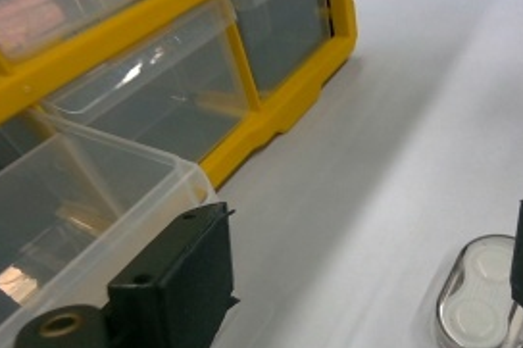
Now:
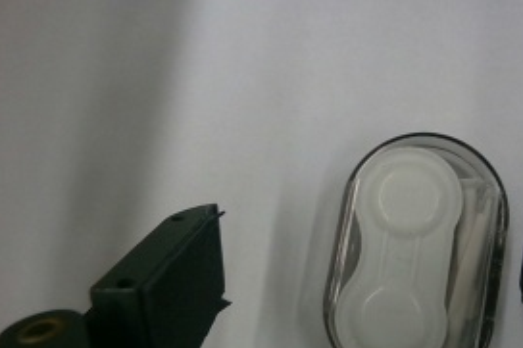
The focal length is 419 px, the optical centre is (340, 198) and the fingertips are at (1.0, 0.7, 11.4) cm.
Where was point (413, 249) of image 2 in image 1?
[494, 289]
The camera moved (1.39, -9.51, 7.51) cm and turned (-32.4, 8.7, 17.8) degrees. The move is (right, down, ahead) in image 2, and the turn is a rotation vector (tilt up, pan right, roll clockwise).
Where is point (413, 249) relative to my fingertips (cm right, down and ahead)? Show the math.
In image 1: (494, 289)
Lens distortion: small
With the camera's turn undone = (494, 289) rotated by (32.4, -8.7, -17.8) degrees = (415, 5)
Shift in y = 5 - 249 = -244 px
Pixels from centre = 5 - 198 = -193 px
Depth = (focal length * move down - pixels from centre * move ahead) / shift = (419 * (-9.51) - (-193) * 7.51) / (-244) = (-3984.69 - (-1449.43)) / (-244) = -2535.26 / (-244) = 10.4 cm
Right of the camera = (x - centre x) * depth / focal length = (413 - 340) * 10.4 / 419 = 1.8 cm
Down from the camera = (y - centre y) * depth / focal length = (249 - 198) * 10.4 / 419 = 1.3 cm
Offset = (right, down, depth) - fingertips = (1.8, 1.3, 10.4) - (1.0, 0.7, 11.4) = (0.8, 0.6, -1.0) cm
If I closed now, would that point be between the fingertips? yes
